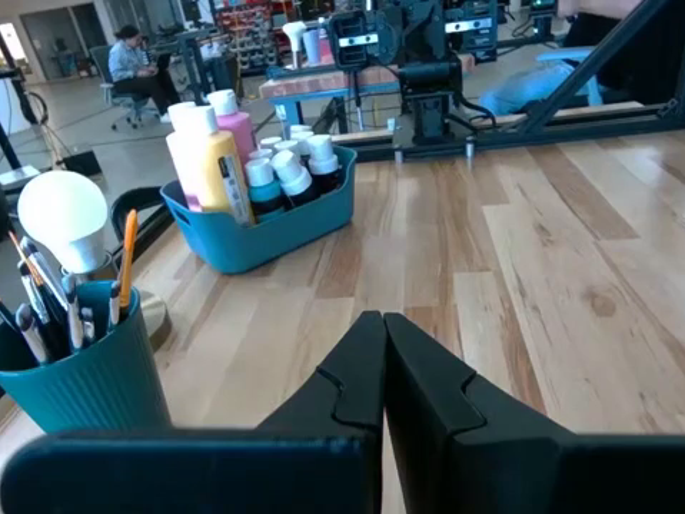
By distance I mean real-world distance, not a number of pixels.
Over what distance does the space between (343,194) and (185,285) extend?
0.644 ft

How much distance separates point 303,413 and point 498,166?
2.084 ft

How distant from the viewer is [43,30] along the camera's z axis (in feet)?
14.207

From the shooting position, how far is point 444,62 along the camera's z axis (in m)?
0.650

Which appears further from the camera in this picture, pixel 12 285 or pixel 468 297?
pixel 12 285

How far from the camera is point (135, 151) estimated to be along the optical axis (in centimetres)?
426.3

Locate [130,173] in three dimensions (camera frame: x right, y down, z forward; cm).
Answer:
(-167.9, -65.7, 365.6)

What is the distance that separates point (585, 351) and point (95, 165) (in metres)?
4.207

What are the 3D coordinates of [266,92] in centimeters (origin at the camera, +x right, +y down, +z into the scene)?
(-28.3, -61.3, 172.7)

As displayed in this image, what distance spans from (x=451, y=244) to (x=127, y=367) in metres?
0.331

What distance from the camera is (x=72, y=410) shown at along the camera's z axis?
0.230 m

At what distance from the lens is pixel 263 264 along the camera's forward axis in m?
0.496

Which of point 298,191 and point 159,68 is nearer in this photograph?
point 298,191

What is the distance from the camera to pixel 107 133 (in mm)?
4997

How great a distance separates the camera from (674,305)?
34.6 centimetres

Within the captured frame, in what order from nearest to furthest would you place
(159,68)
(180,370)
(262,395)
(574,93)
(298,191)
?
(262,395)
(180,370)
(298,191)
(574,93)
(159,68)

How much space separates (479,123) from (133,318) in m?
0.665

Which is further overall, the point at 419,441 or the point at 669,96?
the point at 669,96

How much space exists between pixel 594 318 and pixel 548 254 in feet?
0.326

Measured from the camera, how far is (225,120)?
1.589 feet

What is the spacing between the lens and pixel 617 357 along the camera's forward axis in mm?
310

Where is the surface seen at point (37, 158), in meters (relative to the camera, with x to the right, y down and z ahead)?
(-2.603, -0.843, 3.917)

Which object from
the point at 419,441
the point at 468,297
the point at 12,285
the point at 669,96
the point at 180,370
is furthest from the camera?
the point at 12,285
